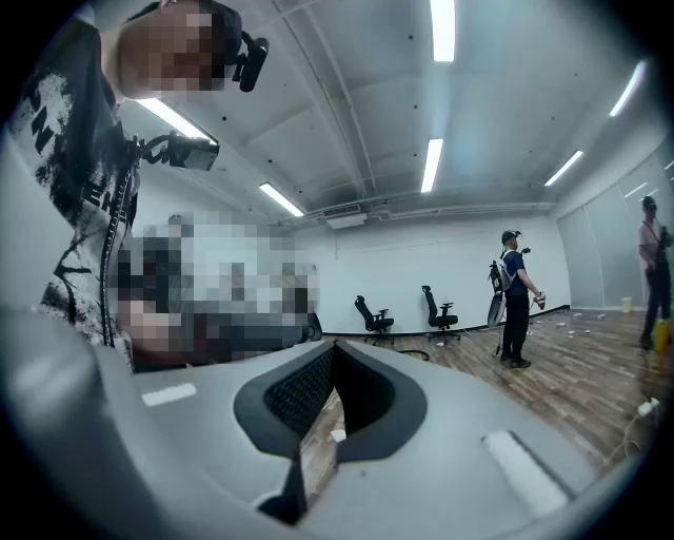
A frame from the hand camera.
What distance is the spot at pixel (204, 253) from the camera at? Give it in metres. Answer in JSON.
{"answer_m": 2.48}

Need depth of the spot at pixel (354, 190) from the camera. Give it in metres. Answer in JSON.
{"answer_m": 3.53}

What depth does the camera see the spot at pixel (296, 143) at? Give it in metres. Answer in JSON.
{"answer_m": 2.21}

Distance of the spot at pixel (315, 191) from the lens? Give it in metres. Answer in JSON.
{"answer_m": 3.49}

Who's closer to the camera, the spot at pixel (440, 225) or the spot at pixel (362, 169)? Answer in JSON.
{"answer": "spot at pixel (362, 169)"}

So how far is the spot at pixel (362, 169) from the spot at pixel (354, 190)? Give it in metres. Answer in JSON.
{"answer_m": 0.62}

Please report the distance between the lens and the spot at pixel (338, 253). Give it in metres. Answer in JSON.
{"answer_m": 4.26}

